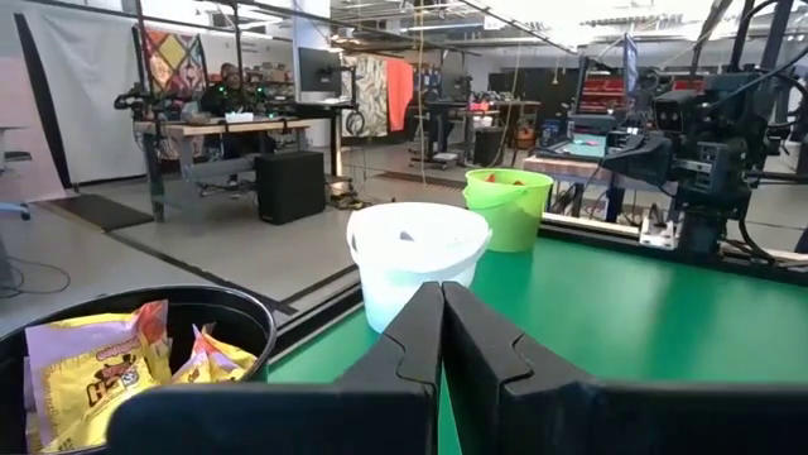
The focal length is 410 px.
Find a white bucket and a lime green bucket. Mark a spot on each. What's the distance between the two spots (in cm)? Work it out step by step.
White bucket: at (422, 233), depth ~ 51.2 cm
Lime green bucket: at (509, 204), depth ~ 64.3 cm
Difference across the image ~ 14.9 cm
Depth difference = 64.3 - 51.2 = 13.1 cm
Total distance = sqrt(difference across the image**2 + depth difference**2) = sqrt(14.9**2 + 13.1**2) = 19.8 cm
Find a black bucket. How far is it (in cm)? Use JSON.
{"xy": [200, 303], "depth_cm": 28.1}
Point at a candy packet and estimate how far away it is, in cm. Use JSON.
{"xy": [85, 349], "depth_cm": 23.9}
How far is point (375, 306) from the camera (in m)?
0.43
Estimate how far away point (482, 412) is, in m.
0.07
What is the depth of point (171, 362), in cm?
28.0
